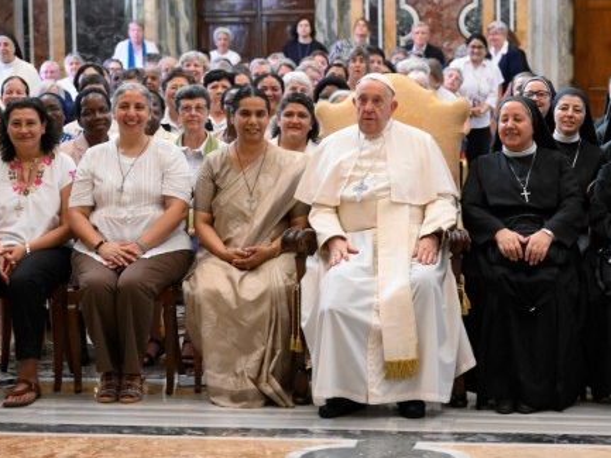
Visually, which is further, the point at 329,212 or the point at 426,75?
the point at 426,75

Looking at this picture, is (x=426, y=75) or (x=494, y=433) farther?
(x=426, y=75)

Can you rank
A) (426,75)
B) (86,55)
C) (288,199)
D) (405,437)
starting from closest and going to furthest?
(405,437) < (288,199) < (426,75) < (86,55)

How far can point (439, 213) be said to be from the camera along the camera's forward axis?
577 cm

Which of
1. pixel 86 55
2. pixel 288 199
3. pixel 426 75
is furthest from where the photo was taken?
pixel 86 55

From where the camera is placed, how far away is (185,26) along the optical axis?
1422 cm

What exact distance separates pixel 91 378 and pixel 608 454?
2.43 metres

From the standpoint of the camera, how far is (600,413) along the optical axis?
554 cm

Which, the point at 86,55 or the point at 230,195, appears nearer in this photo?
the point at 230,195

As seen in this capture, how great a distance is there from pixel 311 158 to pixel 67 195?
1060 millimetres

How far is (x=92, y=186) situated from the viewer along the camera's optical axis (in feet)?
20.1

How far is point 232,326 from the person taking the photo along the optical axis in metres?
5.83

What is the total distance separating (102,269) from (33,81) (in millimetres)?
6208

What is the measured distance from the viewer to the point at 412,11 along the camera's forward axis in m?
13.5

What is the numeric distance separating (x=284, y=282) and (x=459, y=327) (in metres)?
0.74

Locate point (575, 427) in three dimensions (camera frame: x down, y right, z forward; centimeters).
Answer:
(72, 98, 528)

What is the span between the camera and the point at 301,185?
595 centimetres

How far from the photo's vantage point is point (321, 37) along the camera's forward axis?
547 inches

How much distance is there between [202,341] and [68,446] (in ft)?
3.04

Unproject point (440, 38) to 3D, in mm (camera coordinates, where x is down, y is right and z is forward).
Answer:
(-1769, 1258, 13470)

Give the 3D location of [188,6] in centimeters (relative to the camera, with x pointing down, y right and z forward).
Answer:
(-218, -115, 1426)

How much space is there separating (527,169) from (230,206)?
4.05ft

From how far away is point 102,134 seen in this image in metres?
6.78
